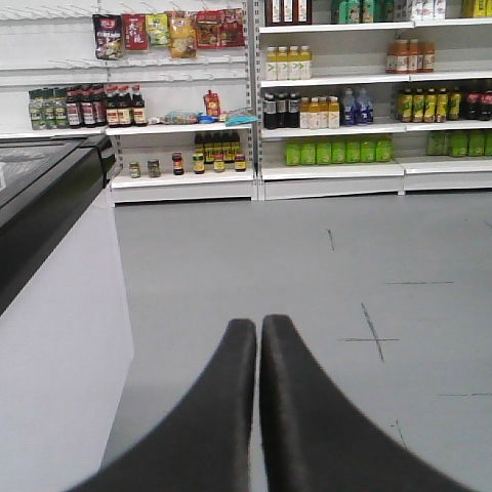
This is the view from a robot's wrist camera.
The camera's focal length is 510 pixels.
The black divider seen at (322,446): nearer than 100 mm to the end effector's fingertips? yes
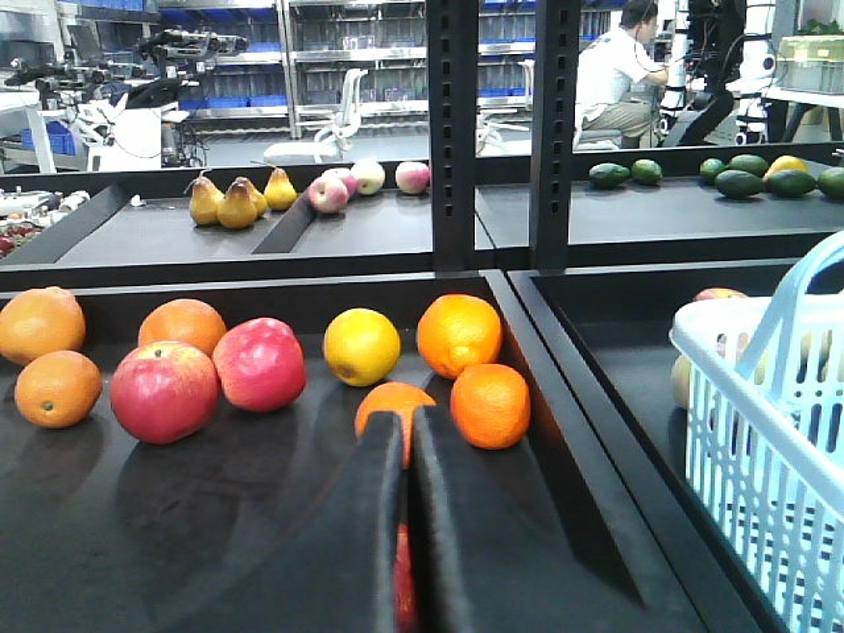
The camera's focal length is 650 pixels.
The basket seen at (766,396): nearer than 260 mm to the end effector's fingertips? no
